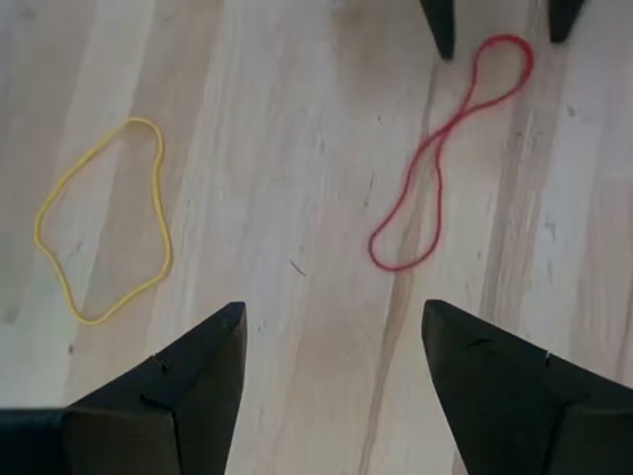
From the lens, the surface at column 607, row 151 is about 244 millimetres away.
The surface at column 257, row 251 sits 262 millimetres from the camera.
The distance from the camera to the surface at column 298, row 56 is 272 millimetres.
The straight-line distance between the surface at column 607, row 151 and the surface at column 257, row 251 is 206 millimetres.
The distance from the camera to the surface at column 267, row 412 comes out to 252 millimetres.
